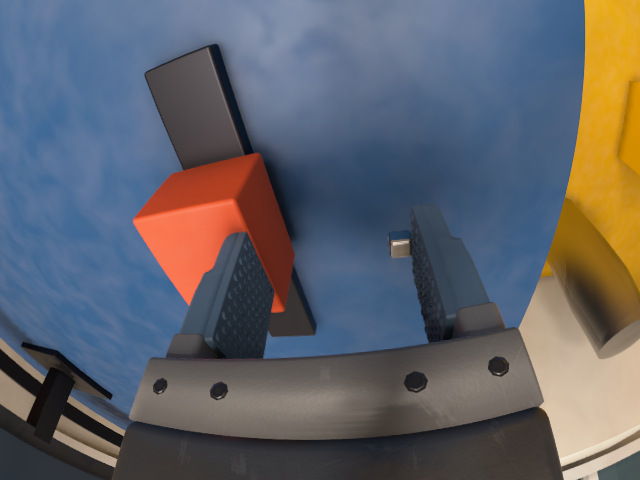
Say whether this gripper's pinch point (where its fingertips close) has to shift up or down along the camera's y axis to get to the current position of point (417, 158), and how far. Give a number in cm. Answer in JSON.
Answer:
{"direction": "up", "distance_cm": 4.9}

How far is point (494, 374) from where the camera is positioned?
5.2 centimetres

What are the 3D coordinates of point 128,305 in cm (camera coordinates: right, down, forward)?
(-19.5, 6.7, 27.5)

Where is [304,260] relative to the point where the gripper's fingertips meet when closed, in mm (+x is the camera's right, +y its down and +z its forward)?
(-17, 8, 81)

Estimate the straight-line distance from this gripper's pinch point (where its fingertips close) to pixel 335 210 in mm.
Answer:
58

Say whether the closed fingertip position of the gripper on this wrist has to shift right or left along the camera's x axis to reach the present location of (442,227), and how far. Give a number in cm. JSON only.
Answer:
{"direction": "right", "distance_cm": 3.5}

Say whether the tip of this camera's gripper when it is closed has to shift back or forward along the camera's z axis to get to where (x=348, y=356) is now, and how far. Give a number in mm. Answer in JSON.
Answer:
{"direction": "back", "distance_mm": 66}

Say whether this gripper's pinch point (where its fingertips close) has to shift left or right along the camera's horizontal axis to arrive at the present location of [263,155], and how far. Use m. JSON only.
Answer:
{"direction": "left", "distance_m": 0.037}

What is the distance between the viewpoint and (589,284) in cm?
72.0

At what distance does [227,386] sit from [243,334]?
4.2cm

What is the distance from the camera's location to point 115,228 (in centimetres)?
20.7

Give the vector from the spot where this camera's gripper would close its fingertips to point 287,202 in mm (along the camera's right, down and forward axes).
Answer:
(-25, -28, 52)

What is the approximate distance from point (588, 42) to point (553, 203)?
1039 millimetres

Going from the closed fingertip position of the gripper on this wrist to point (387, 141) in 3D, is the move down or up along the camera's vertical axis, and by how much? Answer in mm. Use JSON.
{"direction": "up", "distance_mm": 56}

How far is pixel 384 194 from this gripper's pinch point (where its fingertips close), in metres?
0.061

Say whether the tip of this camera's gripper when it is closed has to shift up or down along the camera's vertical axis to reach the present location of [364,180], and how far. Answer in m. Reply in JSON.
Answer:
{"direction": "up", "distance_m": 0.038}

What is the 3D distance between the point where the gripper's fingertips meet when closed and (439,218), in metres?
0.047

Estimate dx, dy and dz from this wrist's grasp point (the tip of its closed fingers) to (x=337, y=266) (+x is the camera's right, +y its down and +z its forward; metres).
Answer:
(0.006, 0.012, 0.083)

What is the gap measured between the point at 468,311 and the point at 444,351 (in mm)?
17

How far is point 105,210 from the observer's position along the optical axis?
196 mm
